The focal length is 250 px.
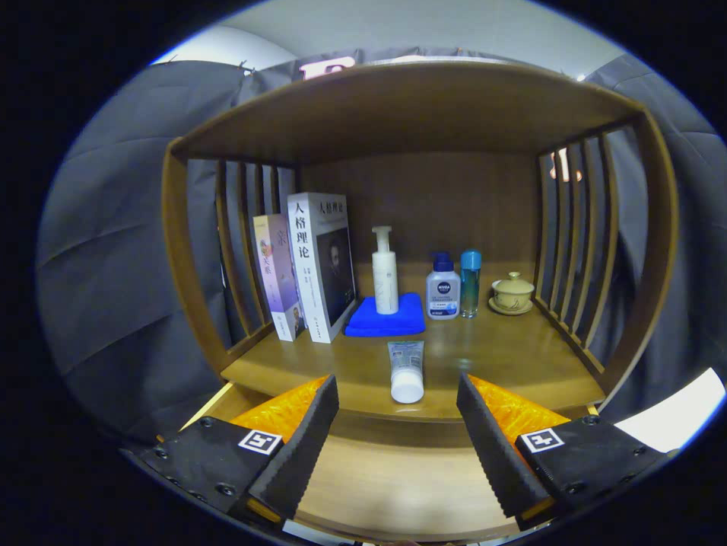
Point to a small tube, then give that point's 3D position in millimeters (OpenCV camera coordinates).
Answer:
(405,370), at (45, 127, 260)

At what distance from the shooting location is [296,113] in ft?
0.710

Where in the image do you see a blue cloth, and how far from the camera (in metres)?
(386, 323), 0.412 metres

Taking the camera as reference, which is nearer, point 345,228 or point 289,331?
point 289,331

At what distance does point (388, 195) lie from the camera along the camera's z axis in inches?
19.17

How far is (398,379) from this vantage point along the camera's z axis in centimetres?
24.9

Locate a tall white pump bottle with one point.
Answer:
(385, 271)

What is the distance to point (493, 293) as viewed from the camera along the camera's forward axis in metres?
0.473

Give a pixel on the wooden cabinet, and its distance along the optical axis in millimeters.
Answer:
(411,106), 215 millimeters

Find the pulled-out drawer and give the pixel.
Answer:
[395, 486]

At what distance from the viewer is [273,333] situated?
1.456ft

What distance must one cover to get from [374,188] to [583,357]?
1.688 feet

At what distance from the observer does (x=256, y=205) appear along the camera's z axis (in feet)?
1.386

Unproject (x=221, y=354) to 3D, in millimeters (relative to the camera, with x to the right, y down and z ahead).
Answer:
(-231, 141, 330)

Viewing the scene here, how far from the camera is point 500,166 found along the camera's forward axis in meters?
0.400

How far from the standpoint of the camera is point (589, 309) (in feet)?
0.820

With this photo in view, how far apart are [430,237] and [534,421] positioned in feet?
1.493

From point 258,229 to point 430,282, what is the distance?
30.3 centimetres

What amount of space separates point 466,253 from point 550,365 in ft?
0.816

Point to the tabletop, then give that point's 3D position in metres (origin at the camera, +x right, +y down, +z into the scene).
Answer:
(517, 364), at (0.209, 0.146, 0.274)

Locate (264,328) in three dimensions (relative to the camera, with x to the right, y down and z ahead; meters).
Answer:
(-0.191, 0.116, 0.435)

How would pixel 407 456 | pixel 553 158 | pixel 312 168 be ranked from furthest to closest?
1. pixel 312 168
2. pixel 553 158
3. pixel 407 456

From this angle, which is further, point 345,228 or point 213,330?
point 345,228
